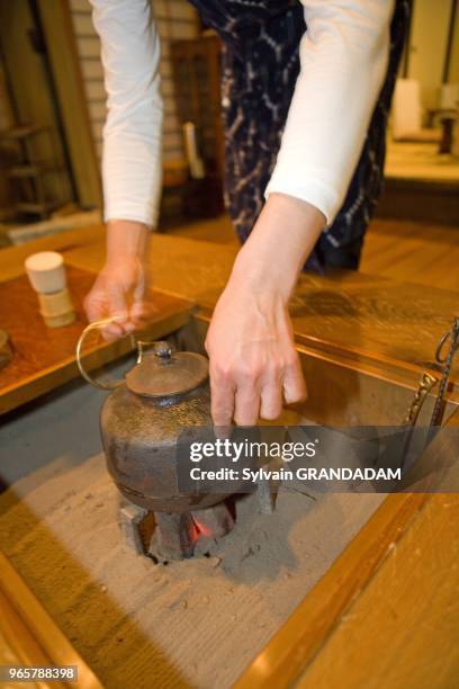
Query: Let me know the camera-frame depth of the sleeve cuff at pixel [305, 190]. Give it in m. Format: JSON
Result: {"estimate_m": 0.706}
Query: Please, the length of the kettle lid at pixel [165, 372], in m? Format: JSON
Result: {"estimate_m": 0.112}
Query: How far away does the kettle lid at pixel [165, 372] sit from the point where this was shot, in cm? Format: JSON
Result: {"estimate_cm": 84.9}
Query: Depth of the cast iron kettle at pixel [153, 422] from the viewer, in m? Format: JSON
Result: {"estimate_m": 0.814}
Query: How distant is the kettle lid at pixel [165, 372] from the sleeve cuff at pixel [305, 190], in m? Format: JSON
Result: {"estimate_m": 0.308}
